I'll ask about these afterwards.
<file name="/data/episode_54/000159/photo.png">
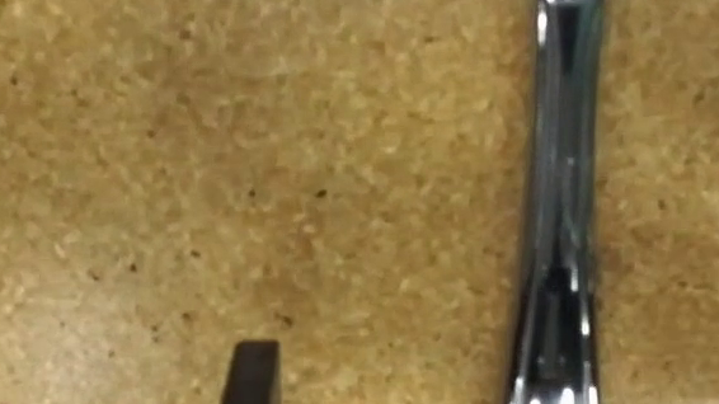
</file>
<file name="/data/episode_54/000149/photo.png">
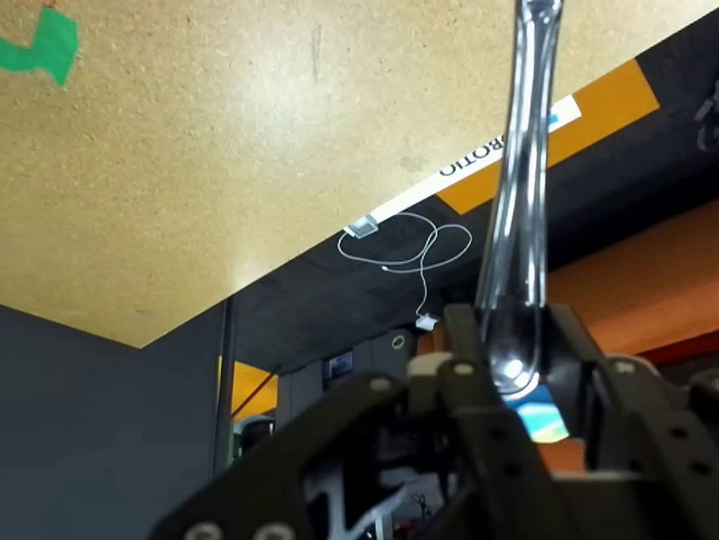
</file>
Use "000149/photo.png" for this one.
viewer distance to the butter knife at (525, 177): 0.160 m.
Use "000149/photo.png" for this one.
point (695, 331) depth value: 1.857 m.
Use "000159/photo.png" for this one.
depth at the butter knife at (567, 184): 0.164 m.
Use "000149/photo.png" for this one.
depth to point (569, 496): 0.089 m.
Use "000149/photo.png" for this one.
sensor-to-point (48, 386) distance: 0.734 m.
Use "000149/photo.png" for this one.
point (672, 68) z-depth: 1.549 m.
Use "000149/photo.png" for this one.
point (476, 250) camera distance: 2.324 m.
